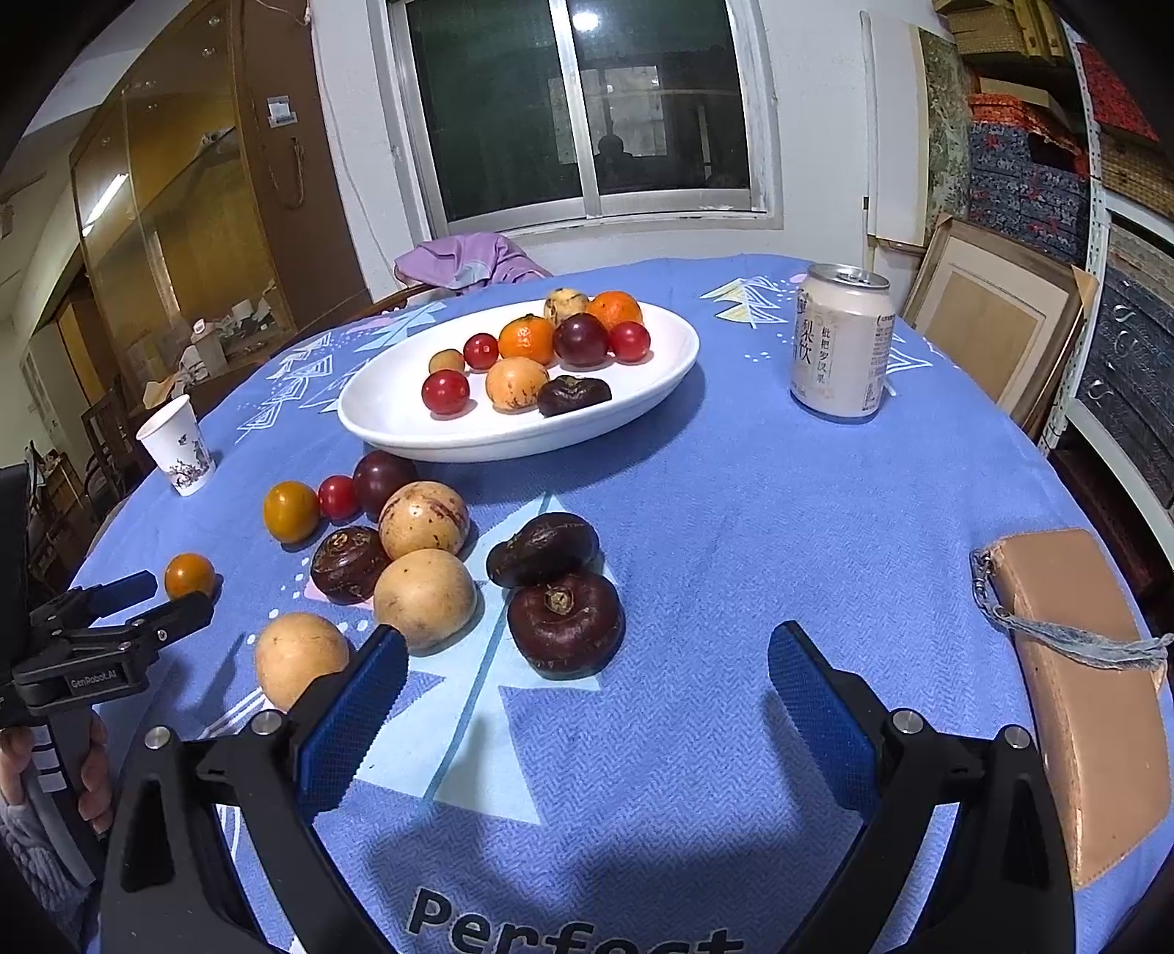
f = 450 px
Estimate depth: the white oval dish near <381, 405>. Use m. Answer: 0.310m
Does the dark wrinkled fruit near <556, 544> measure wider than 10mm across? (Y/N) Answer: Y
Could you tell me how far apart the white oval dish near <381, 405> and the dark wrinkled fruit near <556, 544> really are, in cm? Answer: 22.3cm
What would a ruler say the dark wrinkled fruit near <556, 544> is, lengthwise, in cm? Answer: 4.5cm
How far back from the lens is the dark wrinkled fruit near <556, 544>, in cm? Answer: 16.6cm
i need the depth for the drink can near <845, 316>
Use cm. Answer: 20.9cm
